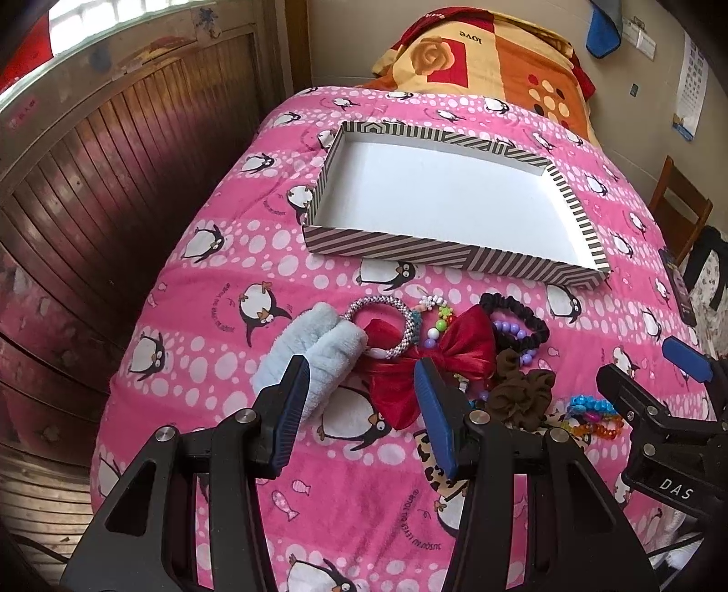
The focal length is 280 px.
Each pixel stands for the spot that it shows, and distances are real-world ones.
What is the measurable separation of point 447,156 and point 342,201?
183 mm

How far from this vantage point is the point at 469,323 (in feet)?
0.628

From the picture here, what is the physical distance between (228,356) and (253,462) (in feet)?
0.525

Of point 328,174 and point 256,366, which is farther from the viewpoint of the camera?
point 328,174

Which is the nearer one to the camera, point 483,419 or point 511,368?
point 483,419

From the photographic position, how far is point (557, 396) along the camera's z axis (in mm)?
189

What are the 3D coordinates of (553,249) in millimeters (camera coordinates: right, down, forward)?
(231, -58, 274)

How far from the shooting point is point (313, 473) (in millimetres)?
164

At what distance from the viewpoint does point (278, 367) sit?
166mm

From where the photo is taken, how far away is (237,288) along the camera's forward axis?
0.786 ft

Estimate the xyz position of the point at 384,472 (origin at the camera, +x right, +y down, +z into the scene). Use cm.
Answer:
(1.6, 12.0, 16.5)

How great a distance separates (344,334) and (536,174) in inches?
16.07

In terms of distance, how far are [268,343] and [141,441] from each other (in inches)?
5.88

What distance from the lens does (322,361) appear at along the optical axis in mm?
162

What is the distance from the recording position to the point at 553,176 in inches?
12.65

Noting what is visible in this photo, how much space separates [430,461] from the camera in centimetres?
13.7

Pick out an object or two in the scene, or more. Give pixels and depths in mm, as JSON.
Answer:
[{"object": "pink penguin quilt", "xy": [219, 292], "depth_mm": 237}, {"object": "striped tray", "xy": [387, 246], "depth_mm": 237}]

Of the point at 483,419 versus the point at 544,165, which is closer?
the point at 483,419
